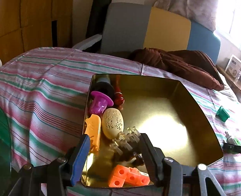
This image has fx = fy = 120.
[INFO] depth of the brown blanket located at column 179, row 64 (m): 0.51
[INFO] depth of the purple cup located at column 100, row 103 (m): 0.25
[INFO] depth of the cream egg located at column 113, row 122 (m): 0.22
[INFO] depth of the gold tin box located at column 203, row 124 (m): 0.25
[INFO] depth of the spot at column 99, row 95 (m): 0.26
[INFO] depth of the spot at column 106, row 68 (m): 0.46
